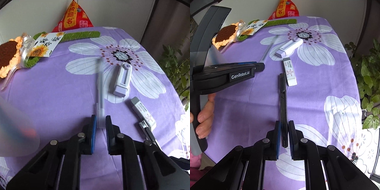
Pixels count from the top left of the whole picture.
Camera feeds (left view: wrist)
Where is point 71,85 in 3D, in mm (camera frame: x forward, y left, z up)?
(156, 42, 18)

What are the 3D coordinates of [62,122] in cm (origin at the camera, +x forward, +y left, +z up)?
(12.5, 5.0, -4.1)

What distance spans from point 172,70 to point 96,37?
0.414 m

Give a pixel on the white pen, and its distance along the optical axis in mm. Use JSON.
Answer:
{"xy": [100, 93], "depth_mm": 149}

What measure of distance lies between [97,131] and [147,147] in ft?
0.247

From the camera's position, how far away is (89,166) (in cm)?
9.5

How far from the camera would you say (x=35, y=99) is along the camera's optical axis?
139 millimetres

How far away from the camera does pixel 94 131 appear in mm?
90

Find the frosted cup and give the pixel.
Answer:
(9,125)

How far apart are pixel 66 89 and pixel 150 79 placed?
6.93 inches

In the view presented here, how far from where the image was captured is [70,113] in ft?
0.433

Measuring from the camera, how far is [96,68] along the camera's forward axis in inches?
6.97

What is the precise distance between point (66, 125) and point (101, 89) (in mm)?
81

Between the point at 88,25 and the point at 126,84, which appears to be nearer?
the point at 126,84

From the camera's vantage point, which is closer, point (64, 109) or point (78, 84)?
point (64, 109)

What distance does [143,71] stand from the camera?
0.182 m

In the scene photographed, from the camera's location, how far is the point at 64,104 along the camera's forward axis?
13.9 cm

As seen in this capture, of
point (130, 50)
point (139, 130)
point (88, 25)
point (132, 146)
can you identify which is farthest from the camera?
point (88, 25)

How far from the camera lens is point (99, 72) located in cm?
17.3
